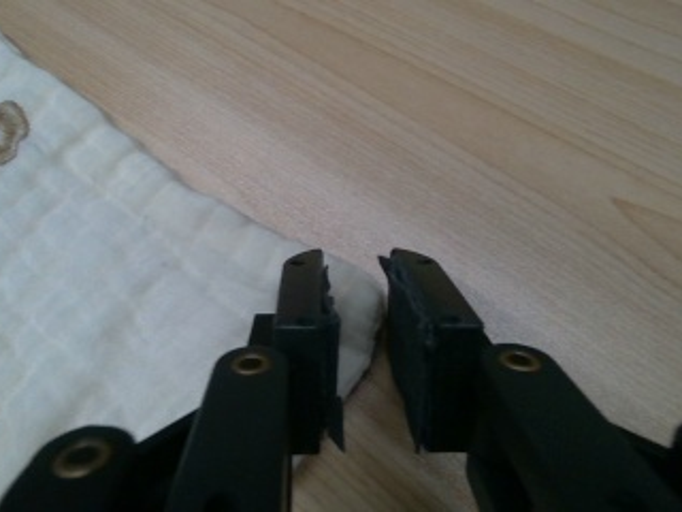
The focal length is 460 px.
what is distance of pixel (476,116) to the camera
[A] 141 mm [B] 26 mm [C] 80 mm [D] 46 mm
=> A
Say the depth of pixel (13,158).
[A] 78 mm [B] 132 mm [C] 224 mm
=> B
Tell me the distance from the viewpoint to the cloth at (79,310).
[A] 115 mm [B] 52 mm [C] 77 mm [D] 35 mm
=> A
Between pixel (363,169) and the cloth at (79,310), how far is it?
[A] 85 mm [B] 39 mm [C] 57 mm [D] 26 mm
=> A
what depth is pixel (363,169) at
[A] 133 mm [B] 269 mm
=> A
